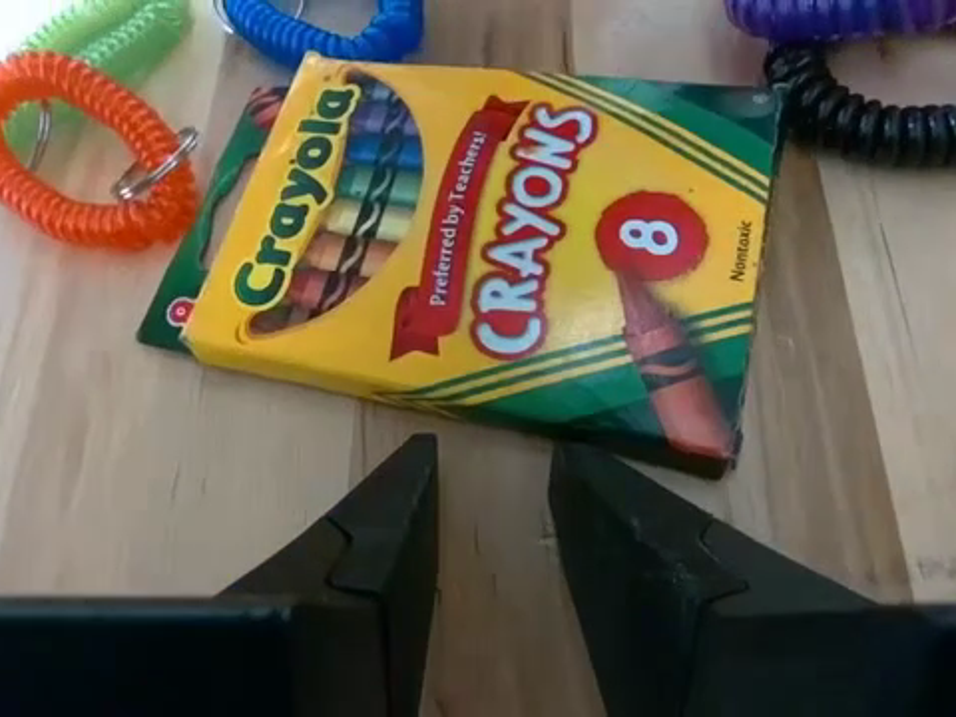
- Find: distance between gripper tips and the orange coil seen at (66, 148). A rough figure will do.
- 138 mm
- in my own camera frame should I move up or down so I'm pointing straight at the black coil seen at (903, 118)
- up
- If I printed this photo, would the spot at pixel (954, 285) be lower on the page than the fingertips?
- no
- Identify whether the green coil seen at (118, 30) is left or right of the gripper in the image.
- left
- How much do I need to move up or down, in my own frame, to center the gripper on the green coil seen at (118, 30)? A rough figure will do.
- up by 80 mm
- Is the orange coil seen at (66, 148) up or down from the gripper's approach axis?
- up
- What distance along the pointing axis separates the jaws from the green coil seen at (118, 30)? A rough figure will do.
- 90 mm
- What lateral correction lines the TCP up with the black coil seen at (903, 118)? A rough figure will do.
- right by 74 mm
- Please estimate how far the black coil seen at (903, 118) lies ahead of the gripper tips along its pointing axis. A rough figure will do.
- 28 mm
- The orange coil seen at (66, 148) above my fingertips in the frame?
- yes
